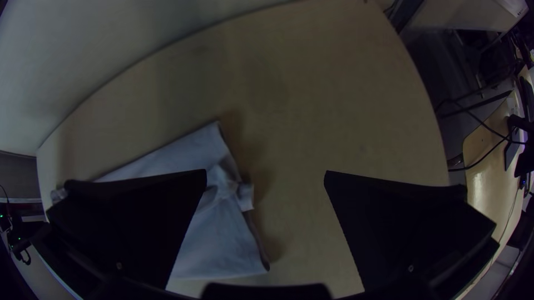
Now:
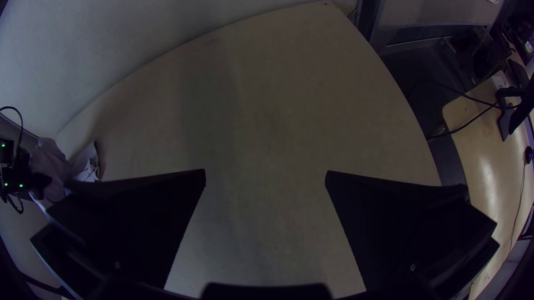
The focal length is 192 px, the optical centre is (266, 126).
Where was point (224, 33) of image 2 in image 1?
[217, 35]
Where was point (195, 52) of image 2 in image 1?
[175, 67]
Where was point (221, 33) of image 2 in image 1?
[213, 34]
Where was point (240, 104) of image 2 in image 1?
[251, 172]
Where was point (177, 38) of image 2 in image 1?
[148, 40]
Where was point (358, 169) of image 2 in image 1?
hidden
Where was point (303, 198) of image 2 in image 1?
[326, 277]
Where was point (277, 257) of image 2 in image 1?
out of view
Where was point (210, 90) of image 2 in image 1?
[204, 141]
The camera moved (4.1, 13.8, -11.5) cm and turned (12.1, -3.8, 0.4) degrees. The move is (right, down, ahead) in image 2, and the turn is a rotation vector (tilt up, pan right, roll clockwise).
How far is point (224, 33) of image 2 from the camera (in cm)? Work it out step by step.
Same point in image 1: (217, 35)
Lens distortion: too large to triangulate
Estimated depth ≈ 40.1 cm
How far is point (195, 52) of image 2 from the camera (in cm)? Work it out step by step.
Same point in image 1: (175, 67)
Lens distortion: too large to triangulate
Estimated depth ≈ 39.5 cm
